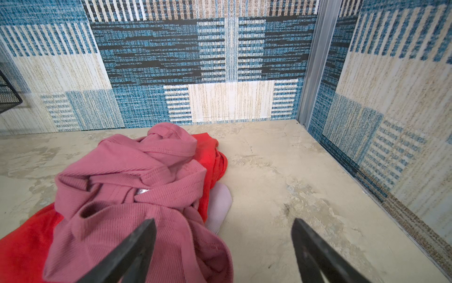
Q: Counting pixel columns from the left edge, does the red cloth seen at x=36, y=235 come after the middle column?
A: No.
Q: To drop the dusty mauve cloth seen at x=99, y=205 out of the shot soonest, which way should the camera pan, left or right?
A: Right.
